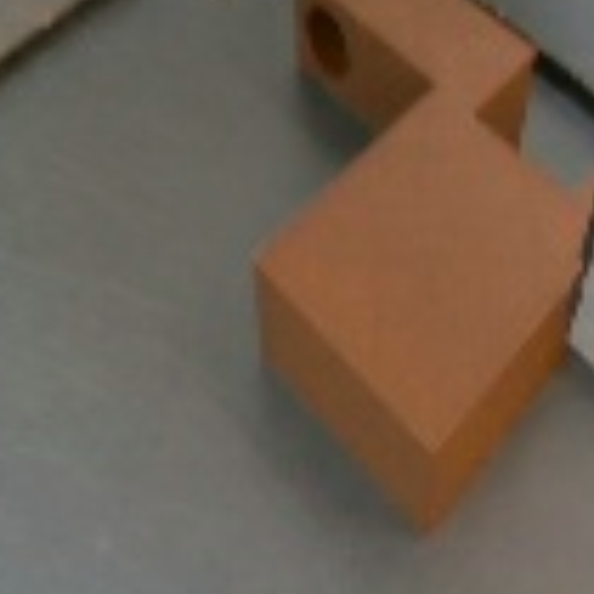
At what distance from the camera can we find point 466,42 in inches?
10.22

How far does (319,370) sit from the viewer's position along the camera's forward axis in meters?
0.220

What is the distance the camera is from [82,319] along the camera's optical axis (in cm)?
25.2

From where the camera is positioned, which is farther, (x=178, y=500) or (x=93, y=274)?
(x=93, y=274)

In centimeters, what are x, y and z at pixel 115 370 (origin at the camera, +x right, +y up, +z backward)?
(-4.9, -1.5, -24.4)

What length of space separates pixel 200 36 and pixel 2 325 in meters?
0.106

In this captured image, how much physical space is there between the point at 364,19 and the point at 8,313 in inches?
4.79

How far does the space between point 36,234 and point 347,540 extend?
4.66 inches

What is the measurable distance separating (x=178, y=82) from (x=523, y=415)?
0.469ft

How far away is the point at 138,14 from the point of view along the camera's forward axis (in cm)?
31.7

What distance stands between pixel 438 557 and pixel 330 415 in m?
0.038

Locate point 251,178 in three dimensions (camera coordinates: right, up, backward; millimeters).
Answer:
(-14, 28, -277)

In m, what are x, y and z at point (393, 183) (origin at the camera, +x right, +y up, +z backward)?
(0.025, 0.022, -0.232)

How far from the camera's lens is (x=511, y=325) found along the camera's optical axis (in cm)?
20.9

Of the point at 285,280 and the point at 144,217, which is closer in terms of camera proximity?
the point at 285,280

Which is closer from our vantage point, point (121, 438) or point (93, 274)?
point (121, 438)

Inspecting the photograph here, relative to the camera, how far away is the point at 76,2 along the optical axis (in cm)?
31.0

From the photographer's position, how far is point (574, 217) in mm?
225

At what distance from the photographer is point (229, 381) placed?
0.241 meters

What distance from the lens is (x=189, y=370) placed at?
0.243 meters

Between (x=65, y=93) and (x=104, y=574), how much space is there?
0.439 ft
